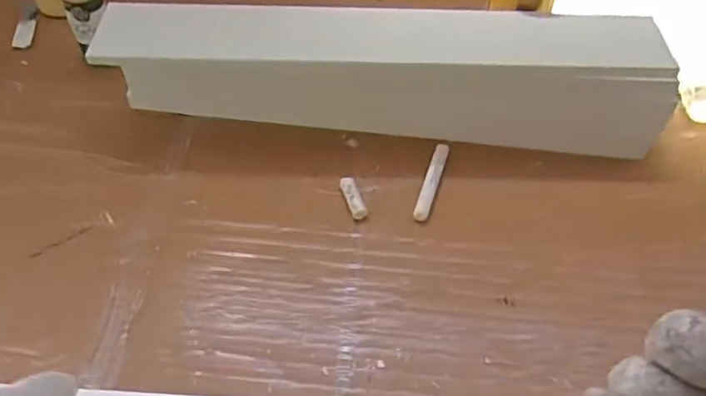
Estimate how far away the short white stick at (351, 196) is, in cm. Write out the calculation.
Endpoints: (344, 177), (362, 219)
Actual span: about 4.2 cm
Apparent span = sqrt((362 - 344)^2 + (219 - 177)^2) = 46 px
Focal length: about 600 px
Distance from the camera = focal length * actual span / apparent span = 600 * 4.2 / 46 = 54.8 cm
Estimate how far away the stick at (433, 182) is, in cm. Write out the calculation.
Endpoints: (444, 143), (418, 221)
Actual span: about 7.6 cm
Apparent span = sqrt((444 - 418)^2 + (221 - 143)^2) = 82 px
Distance from the camera = focal length * actual span / apparent span = 600 * 7.6 / 82 = 55.6 cm
